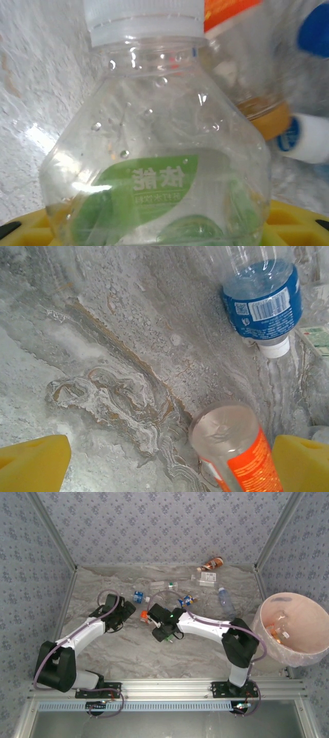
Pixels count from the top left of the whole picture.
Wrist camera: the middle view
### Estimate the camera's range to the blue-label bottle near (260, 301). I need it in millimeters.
approximately 158 millimeters

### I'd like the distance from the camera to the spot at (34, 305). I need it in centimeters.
approximately 13.8 centimeters

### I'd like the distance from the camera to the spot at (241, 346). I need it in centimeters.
approximately 22.4 centimeters

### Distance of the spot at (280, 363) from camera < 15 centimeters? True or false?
false

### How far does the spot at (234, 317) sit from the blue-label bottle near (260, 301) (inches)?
approximately 1.3 inches

